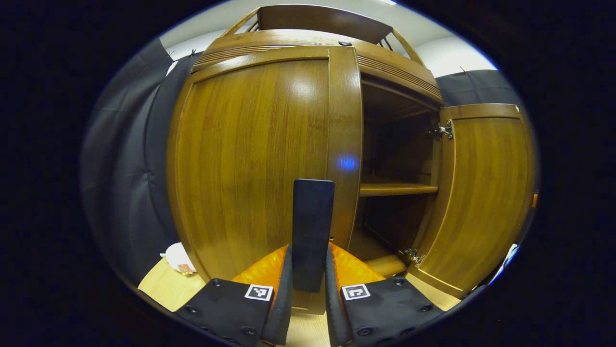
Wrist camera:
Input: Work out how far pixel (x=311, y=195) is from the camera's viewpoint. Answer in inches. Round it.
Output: 5 inches
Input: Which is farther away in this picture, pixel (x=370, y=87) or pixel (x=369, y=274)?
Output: pixel (x=370, y=87)
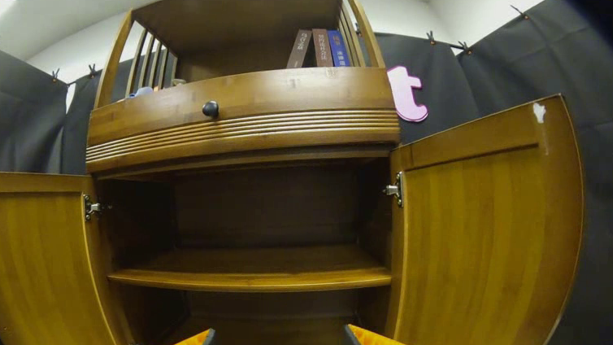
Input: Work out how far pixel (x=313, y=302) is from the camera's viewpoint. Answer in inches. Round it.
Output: 28 inches
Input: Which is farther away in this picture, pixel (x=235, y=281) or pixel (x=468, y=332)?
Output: pixel (x=235, y=281)
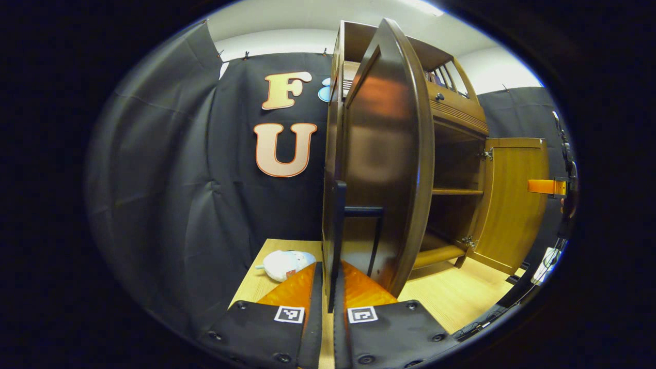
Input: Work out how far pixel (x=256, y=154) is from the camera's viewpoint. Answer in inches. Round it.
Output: 33 inches
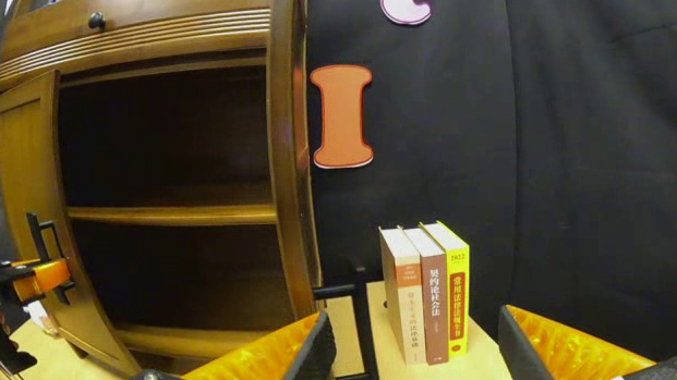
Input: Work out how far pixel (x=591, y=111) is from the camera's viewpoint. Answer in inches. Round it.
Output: 27 inches
